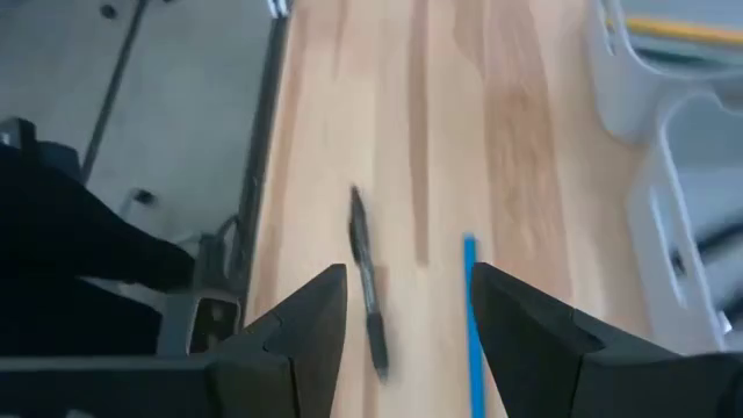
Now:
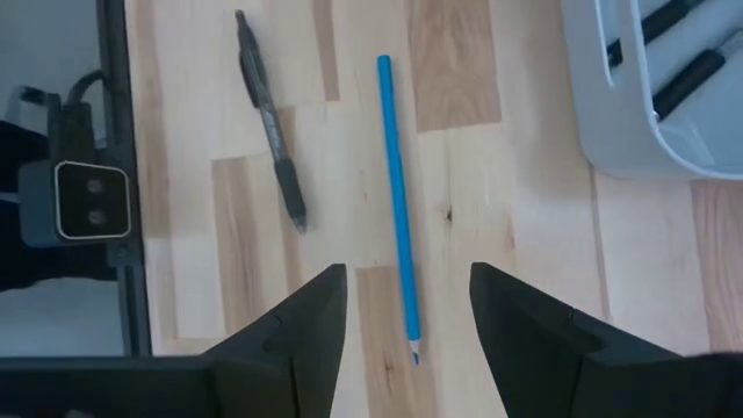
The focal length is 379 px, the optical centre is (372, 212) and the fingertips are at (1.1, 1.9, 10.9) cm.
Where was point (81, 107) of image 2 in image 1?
[221, 243]
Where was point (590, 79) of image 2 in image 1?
[657, 281]
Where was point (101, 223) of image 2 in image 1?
[213, 344]
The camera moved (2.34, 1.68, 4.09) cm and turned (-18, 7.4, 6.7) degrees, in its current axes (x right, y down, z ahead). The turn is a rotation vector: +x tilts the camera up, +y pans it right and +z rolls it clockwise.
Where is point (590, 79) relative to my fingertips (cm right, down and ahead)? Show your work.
Match in image 1: (657, 281)
Lens distortion: small
With the camera's turn undone = (657, 281) rotated by (18, -7.4, -6.7) degrees = (587, 132)
Shift in y = 132 - 79 = 53 px
Pixels from centre = 132 - 212 = -80 px
Depth = (focal length * move down - pixels from centre * move ahead) / shift = (379 * 1.68 - (-80) * 4.09) / 53 = (636.72 - (-327.2)) / 53 = 963.92 / 53 = 18.2 cm
Right of the camera ~ 10.6 cm
Down from the camera ~ -6.5 cm
From the fingertips = (right, down, depth) - fingertips = (10.6, -6.5, 18.2) - (1.1, 1.9, 10.9) = (9.5, -8.4, 7.3) cm
If I closed now, would that point be between the fingertips? no
